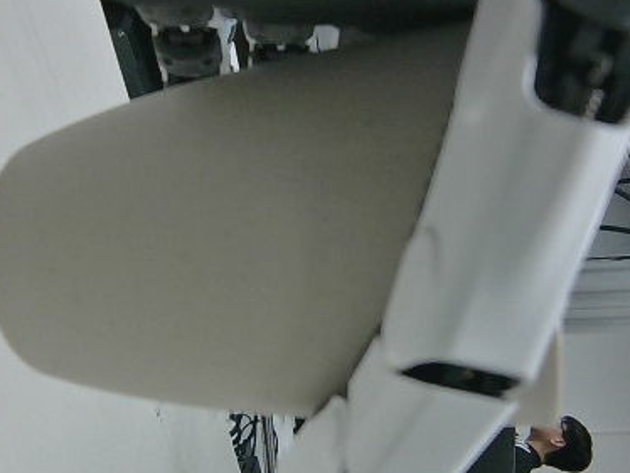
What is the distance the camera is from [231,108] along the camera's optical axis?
11.9 centimetres

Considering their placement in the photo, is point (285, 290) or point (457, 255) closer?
point (457, 255)

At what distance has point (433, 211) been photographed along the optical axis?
3.26 inches

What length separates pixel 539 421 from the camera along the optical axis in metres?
0.110

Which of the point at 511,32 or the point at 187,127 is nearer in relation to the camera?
the point at 511,32

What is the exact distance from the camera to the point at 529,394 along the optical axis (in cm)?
10.6

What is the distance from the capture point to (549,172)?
0.240 feet

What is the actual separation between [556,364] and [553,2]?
0.054 m

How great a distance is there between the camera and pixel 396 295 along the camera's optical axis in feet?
0.295

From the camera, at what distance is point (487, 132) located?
75 millimetres

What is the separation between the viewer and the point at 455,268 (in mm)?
81

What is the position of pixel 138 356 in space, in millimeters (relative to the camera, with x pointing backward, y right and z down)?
(-125, -28, 19)

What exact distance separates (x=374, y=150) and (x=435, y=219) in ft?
0.081

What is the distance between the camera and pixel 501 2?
0.073 m

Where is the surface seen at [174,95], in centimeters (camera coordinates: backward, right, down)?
(-12.8, -2.3, -2.4)

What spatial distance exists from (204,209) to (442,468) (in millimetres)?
49

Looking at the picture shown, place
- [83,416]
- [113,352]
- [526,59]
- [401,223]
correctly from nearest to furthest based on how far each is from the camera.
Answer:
[526,59], [401,223], [113,352], [83,416]

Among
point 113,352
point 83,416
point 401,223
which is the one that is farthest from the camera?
point 83,416

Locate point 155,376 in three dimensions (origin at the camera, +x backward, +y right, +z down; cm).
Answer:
(-12.7, -2.6, 2.3)

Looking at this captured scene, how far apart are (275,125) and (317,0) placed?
0.025 m

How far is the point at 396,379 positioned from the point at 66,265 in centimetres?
6.4

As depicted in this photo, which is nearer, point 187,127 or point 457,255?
point 457,255
